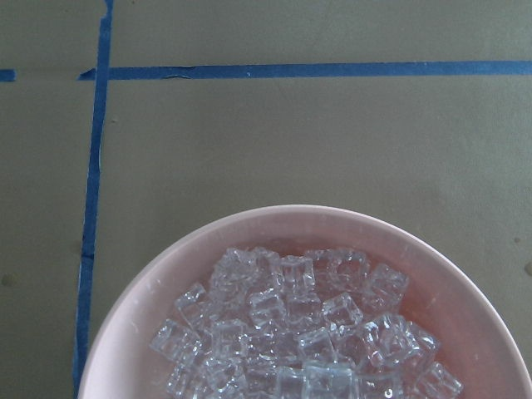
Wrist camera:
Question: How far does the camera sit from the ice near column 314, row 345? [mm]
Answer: Somewhere near 218 millimetres.

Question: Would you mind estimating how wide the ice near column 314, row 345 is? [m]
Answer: Something like 0.020 metres.

